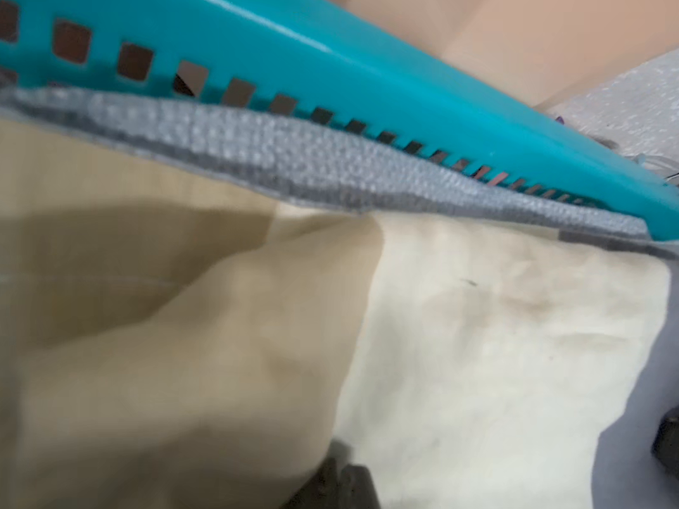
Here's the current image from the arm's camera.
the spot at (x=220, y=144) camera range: 8.5 centimeters
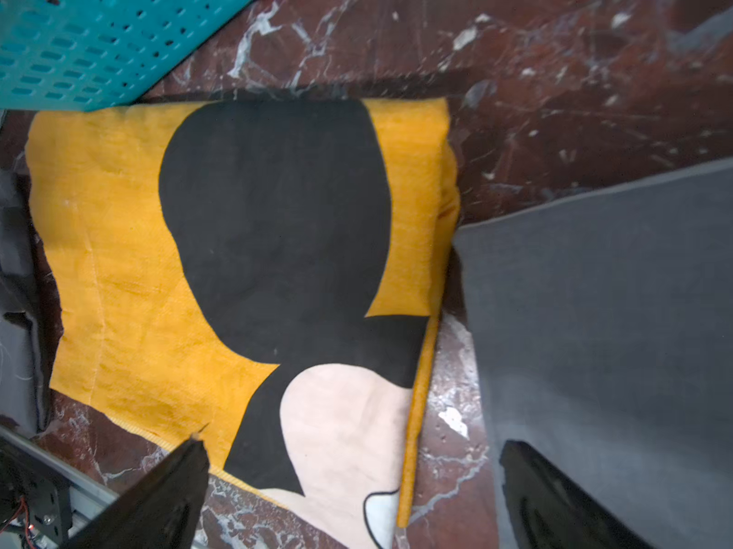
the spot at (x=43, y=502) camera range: 30.8 centimeters
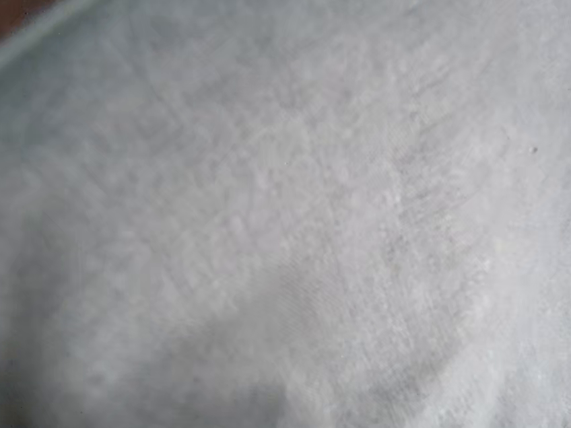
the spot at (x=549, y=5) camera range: 11.1 centimeters
